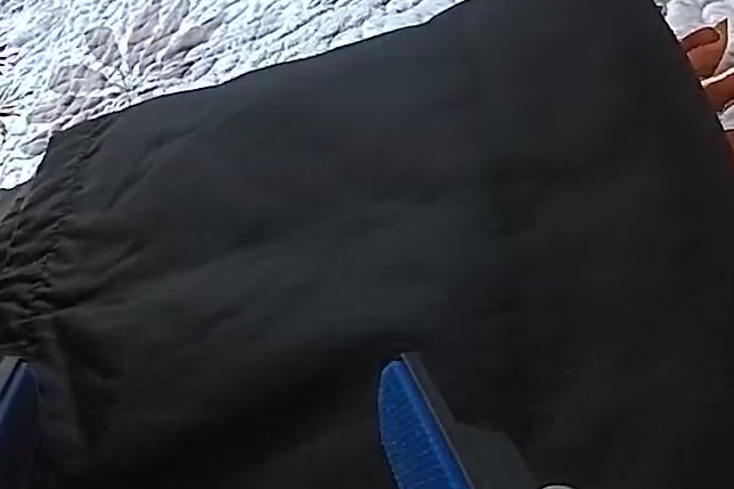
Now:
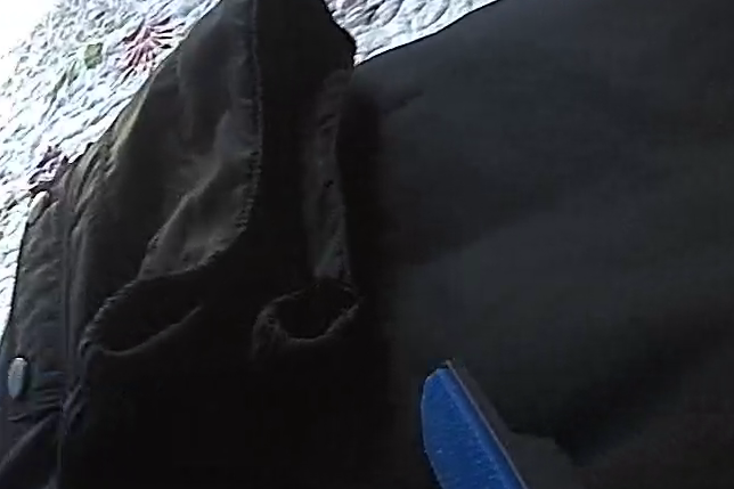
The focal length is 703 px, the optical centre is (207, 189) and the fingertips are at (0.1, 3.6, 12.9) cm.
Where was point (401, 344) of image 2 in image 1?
[151, 342]
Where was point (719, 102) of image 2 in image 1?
[445, 167]
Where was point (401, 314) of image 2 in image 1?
[154, 316]
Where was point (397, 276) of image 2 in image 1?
[139, 288]
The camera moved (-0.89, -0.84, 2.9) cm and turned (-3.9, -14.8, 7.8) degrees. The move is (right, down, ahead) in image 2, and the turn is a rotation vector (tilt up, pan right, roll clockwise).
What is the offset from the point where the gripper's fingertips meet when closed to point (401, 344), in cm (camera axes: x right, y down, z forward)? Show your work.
In image 1: (151, 342)
Lens distortion: too large to triangulate
Depth by eye ≈ 16.0 cm
Right of the camera ≈ 4.6 cm
Down from the camera ≈ 3.7 cm
From the fingertips = (right, down, depth) - fingertips = (4.6, 3.7, 16.0) - (0.1, 3.6, 12.9) = (4.5, 0.1, 3.1) cm
Would closing now pinch that exact spot? no
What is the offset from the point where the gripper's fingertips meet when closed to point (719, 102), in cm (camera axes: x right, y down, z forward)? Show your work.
In image 1: (445, 167)
Lens distortion: too large to triangulate
Depth by eye ≈ 12.1 cm
Right of the camera ≈ 11.0 cm
Down from the camera ≈ -1.9 cm
From the fingertips = (right, down, depth) - fingertips = (11.0, -1.9, 12.1) - (0.1, 3.6, 12.9) = (10.9, -5.5, -0.8) cm
Would closing now pinch that exact spot? no
